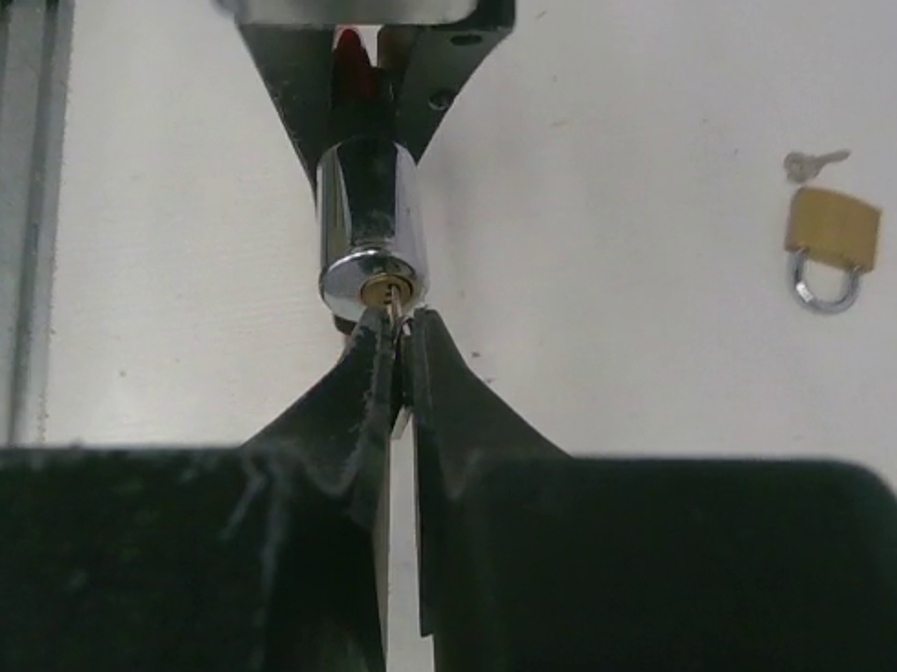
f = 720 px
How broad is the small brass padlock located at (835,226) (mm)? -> I'd put it at 48 millimeters.
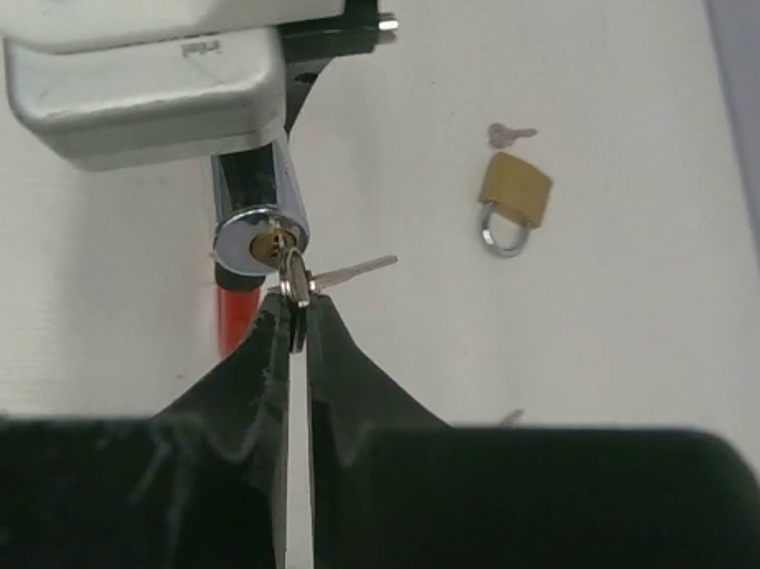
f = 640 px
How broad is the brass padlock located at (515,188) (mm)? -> I'd put it at 48 millimeters.
